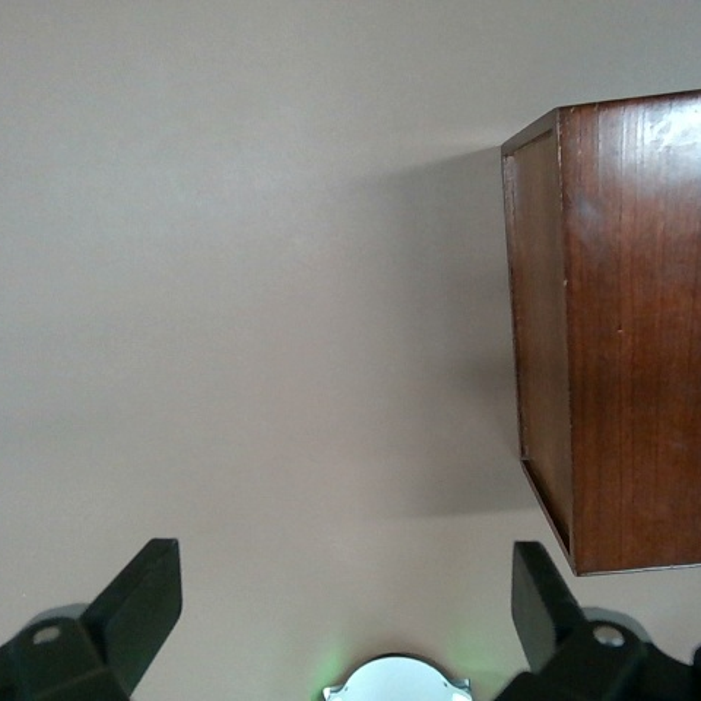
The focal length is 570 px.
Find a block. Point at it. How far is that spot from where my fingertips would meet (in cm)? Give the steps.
Where the fingertips would meet: pixel (345, 570), depth ≈ 16.4 cm
Block: pixel (676, 219), depth ≈ 37.4 cm
Ahead = object depth - fingertip depth = 37.4 - 16.4 = 21.0 cm
Right of the fingertips ≈ 20.7 cm
Down from the fingertips ≈ -15.3 cm
Total distance = √(ahead² + right² + down²) = √(21.0² + 20.7² + (-15.3)²) = 33.2 cm
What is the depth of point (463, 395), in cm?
62.6
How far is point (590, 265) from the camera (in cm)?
38.3
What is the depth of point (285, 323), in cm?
61.4
